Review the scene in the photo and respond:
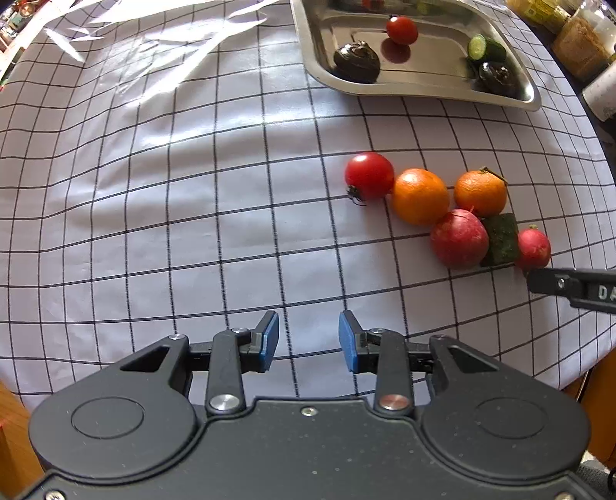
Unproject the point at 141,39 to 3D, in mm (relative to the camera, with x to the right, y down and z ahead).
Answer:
(-214, -267, 239)

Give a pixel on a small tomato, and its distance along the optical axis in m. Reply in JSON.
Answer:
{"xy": [401, 29], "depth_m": 0.216}

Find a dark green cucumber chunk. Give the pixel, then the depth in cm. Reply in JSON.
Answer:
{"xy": [500, 239], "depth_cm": 17.0}

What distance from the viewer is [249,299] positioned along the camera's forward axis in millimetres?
193

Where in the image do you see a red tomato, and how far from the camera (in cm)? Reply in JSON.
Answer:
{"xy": [369, 175], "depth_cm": 18.2}

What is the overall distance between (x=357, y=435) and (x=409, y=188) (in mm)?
156

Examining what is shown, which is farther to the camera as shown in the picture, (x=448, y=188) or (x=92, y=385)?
(x=448, y=188)

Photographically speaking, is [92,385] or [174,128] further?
[174,128]

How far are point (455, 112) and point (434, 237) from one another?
14.0 centimetres

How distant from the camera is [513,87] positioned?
8.28 inches

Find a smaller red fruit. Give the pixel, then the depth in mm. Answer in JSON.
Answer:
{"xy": [533, 248], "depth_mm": 173}

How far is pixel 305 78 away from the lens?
0.739 ft

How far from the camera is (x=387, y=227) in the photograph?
20.3 cm

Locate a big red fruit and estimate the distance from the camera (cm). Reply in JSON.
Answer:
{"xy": [459, 239], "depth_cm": 16.9}

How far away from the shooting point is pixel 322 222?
0.20 metres

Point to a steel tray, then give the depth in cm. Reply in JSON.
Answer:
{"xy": [423, 92], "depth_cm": 18.8}

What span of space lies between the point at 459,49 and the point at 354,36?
0.13m

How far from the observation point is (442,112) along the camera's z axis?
223 millimetres

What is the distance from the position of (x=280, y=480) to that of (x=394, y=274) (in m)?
0.17

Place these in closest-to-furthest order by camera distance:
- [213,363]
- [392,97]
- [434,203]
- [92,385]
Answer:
[92,385] → [213,363] → [434,203] → [392,97]

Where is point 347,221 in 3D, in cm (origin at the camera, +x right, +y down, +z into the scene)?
(2.6, -2.1, 20.3)

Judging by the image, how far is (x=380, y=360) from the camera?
0.08 metres

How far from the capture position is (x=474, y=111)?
8.89 inches
